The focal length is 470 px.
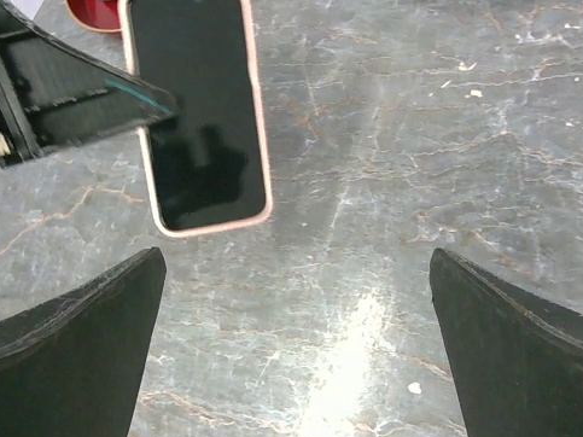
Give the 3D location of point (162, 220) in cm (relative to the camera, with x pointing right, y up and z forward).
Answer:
(-8.0, -0.1, 29.4)

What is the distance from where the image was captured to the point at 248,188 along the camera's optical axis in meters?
0.301

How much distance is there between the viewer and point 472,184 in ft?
1.019

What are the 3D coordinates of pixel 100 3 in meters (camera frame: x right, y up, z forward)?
(-0.231, 0.260, 0.559)

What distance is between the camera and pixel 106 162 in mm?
476

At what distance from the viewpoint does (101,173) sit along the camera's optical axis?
0.475 metres

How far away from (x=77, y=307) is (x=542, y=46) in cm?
33.6

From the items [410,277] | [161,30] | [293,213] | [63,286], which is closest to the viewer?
[161,30]

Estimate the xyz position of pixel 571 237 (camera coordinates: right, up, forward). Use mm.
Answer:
(167, -11, 276)

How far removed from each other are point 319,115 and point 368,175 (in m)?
0.071

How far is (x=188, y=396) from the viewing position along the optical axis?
0.359m

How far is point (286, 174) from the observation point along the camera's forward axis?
0.377 meters

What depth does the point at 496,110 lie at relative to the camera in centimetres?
31.7

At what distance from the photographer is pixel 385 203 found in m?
0.334

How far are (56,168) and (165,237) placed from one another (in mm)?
187

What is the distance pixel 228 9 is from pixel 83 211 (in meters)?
0.281

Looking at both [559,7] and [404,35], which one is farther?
[404,35]

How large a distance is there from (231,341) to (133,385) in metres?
0.235

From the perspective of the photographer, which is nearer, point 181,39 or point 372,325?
point 181,39

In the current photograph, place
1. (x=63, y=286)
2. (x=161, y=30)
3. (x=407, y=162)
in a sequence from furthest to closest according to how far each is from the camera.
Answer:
(x=63, y=286)
(x=407, y=162)
(x=161, y=30)

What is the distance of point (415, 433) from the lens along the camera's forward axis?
0.284 metres

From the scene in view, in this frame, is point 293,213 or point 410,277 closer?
point 410,277

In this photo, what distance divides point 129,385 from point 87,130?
18.0 cm
